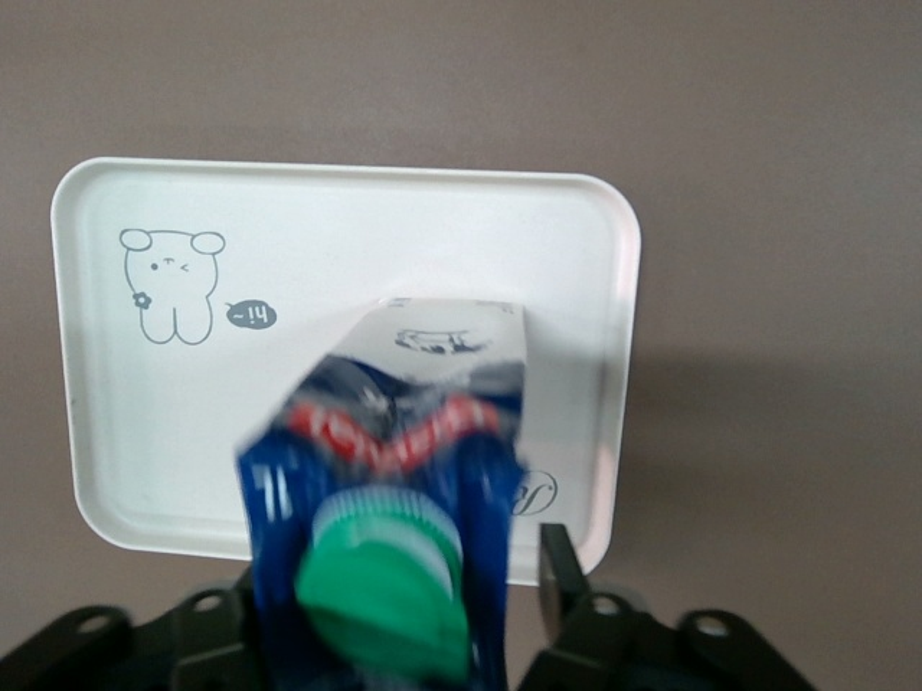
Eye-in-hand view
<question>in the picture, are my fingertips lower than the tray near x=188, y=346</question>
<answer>Yes.</answer>
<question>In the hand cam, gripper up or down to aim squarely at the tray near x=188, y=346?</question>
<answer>Up.</answer>
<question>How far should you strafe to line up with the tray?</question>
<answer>Left by 145 mm.</answer>
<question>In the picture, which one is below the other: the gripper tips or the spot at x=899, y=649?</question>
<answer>The spot at x=899, y=649.</answer>
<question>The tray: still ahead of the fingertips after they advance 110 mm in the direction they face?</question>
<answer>Yes.</answer>
